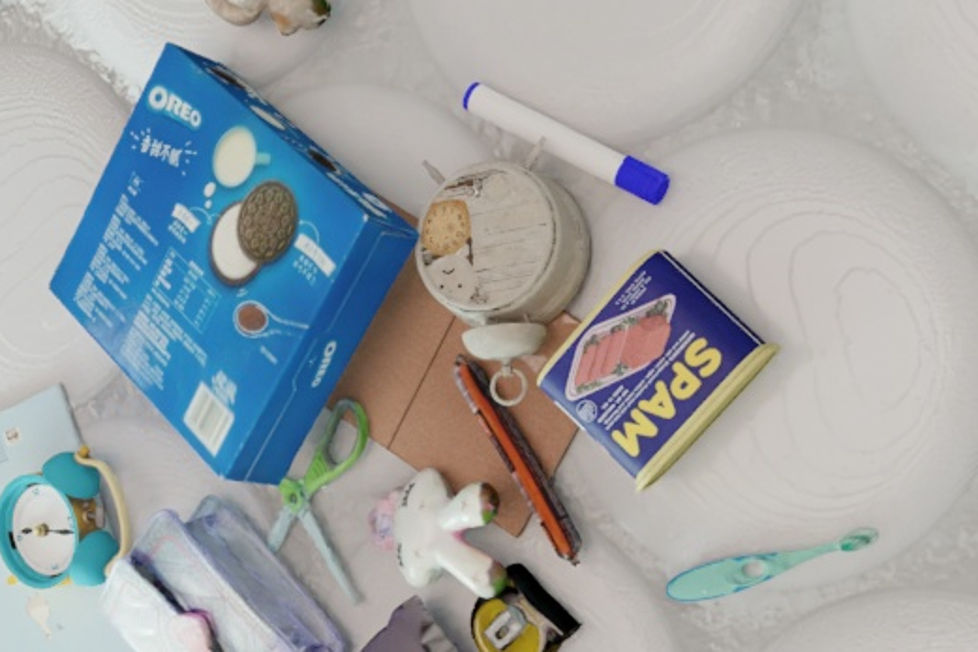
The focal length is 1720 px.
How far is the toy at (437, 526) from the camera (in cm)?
110.7
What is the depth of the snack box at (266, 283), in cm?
112.5
